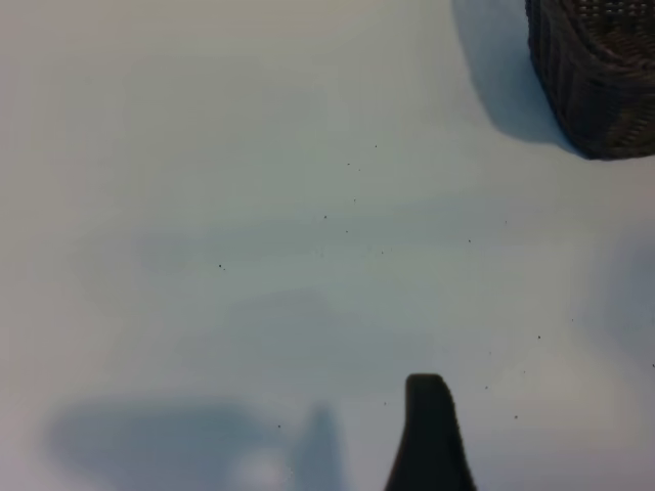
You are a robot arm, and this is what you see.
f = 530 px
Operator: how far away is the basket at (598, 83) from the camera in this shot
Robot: About 13.0 in.
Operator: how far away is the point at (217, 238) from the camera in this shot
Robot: About 13.5 in.
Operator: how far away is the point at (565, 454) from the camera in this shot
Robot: About 11.0 in.
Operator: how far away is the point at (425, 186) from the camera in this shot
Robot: About 14.5 in.
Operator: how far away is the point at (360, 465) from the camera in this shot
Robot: About 10.8 in.
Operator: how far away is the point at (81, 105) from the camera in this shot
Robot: About 15.8 in.
